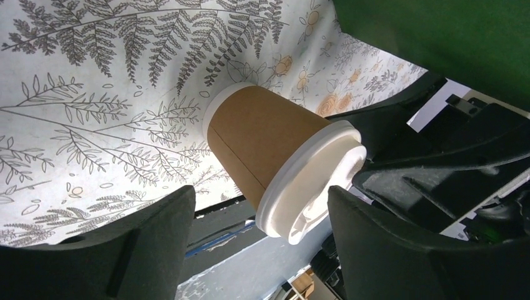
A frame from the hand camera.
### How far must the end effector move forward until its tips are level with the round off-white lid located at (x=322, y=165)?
6 millimetres.

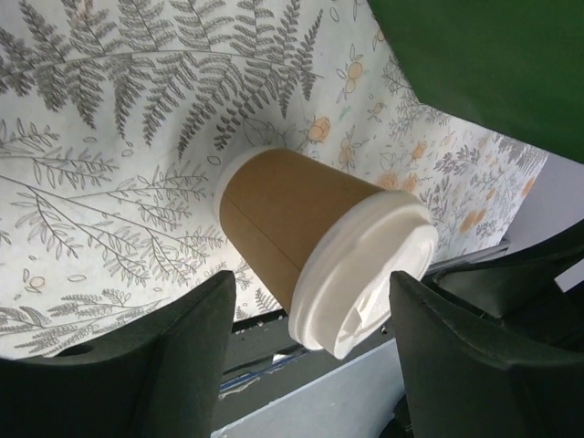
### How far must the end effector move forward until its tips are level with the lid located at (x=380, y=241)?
19 millimetres.

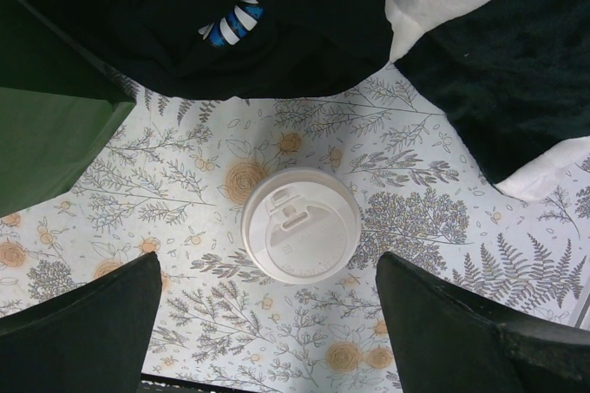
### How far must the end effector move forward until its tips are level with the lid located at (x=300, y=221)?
84 millimetres.

